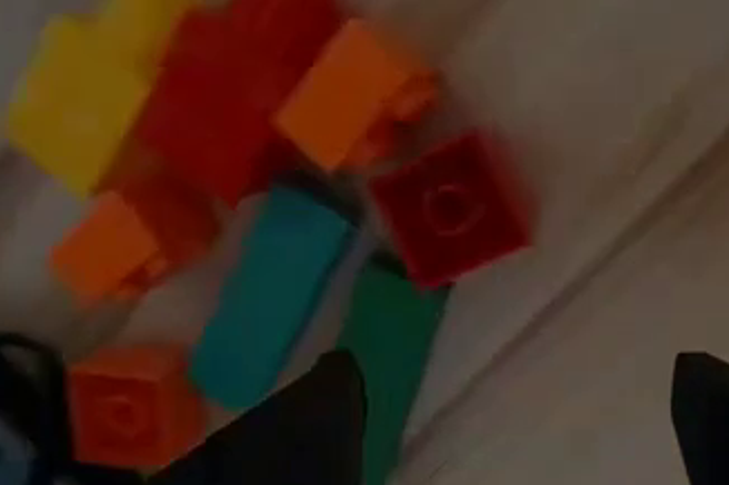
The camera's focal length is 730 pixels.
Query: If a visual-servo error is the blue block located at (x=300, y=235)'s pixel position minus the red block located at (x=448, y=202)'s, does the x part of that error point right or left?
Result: Left.
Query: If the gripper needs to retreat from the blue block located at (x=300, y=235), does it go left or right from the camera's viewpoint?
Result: Right.
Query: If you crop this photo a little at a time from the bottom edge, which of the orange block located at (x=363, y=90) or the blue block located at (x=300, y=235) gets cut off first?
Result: The blue block.
